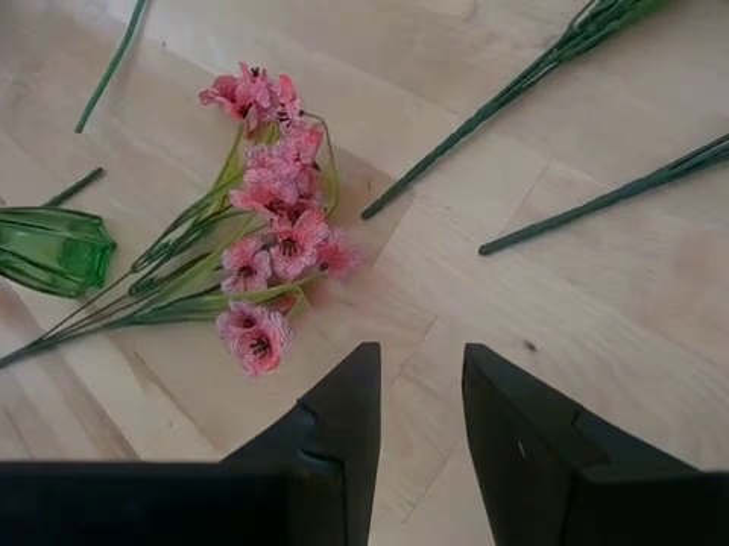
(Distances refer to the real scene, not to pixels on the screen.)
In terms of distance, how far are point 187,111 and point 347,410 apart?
33.9cm

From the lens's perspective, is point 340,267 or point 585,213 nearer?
point 585,213

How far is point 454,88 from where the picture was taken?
26.6 centimetres

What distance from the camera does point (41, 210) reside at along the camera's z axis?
338mm

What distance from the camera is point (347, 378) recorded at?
0.083 meters

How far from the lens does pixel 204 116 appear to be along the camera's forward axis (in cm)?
34.8

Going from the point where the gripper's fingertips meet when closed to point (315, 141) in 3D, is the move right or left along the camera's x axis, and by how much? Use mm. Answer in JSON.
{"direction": "left", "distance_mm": 38}

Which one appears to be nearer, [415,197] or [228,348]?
[415,197]

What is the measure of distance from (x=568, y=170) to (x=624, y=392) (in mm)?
105

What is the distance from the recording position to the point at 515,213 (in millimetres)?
239

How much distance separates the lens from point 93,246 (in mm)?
356

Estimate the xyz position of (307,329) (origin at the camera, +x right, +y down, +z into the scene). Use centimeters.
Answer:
(-3.2, 3.2, 27.9)

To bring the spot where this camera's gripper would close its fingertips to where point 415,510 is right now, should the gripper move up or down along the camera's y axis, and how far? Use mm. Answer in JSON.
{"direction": "down", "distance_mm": 98}

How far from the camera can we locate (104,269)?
0.361 m

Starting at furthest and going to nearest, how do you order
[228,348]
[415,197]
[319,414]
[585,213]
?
[228,348]
[415,197]
[585,213]
[319,414]

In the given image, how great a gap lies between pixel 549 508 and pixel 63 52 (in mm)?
531

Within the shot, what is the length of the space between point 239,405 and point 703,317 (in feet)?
0.797

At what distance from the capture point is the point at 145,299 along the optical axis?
33.8 centimetres

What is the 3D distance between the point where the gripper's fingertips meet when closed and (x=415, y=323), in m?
0.143

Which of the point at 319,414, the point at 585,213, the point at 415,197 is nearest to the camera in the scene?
the point at 319,414

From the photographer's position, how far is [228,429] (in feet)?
0.959

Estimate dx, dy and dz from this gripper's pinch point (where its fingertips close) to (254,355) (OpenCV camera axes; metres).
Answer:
(-0.065, 0.020, 0.120)

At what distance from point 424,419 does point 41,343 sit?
1.015ft

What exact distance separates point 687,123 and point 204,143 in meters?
0.288

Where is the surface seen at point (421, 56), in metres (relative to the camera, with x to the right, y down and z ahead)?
(0.033, -0.124, 0.279)

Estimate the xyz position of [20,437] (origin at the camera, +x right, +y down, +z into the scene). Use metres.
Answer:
(-0.259, 0.124, 0.372)
